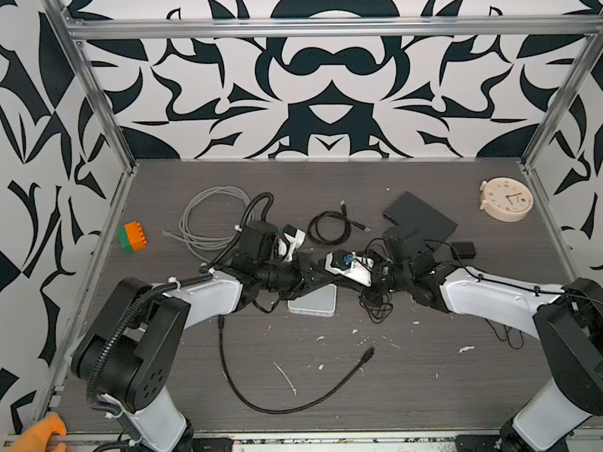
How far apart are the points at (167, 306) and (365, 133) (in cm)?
88.0
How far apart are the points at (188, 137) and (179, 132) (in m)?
0.027
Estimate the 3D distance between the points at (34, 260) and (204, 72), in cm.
57.3
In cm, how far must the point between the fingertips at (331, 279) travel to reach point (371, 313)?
13.2
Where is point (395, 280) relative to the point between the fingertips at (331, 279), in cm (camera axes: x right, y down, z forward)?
11.2, -1.8, -11.9
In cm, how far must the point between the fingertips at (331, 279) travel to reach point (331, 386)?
21.0
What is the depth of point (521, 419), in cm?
64.0
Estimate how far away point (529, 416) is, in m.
0.622
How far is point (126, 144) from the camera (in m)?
1.234
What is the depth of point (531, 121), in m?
1.197
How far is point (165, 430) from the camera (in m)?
0.613
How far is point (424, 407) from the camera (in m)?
0.816
